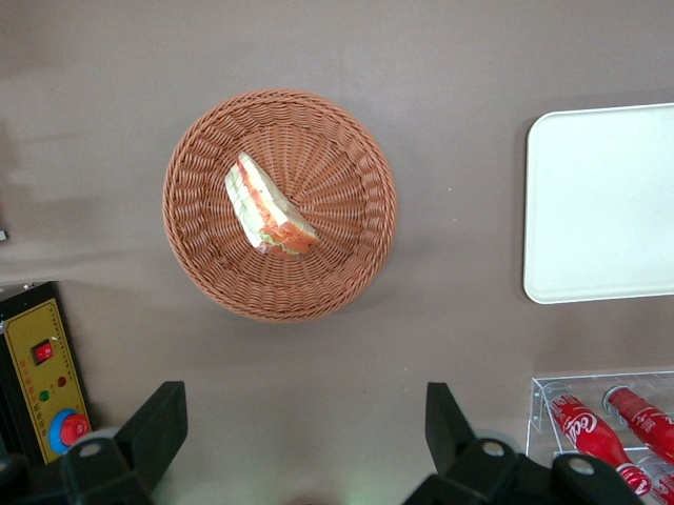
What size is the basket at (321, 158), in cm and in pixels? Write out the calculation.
True span ≈ 28.8 cm
Edges: (279, 89), (279, 321)
Span in pixels = 321 - 89 = 232 px
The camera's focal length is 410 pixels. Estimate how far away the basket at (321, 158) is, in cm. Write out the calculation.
Distance from the camera = focal length × true span / span in pixels = 410 × 28.8 / 232 = 50.9 cm
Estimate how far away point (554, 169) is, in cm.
55.3
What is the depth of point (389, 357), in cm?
61.8
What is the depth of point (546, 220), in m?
0.569
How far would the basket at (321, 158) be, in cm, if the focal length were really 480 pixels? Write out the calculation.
Distance from the camera = focal length × true span / span in pixels = 480 × 28.8 / 232 = 59.6 cm
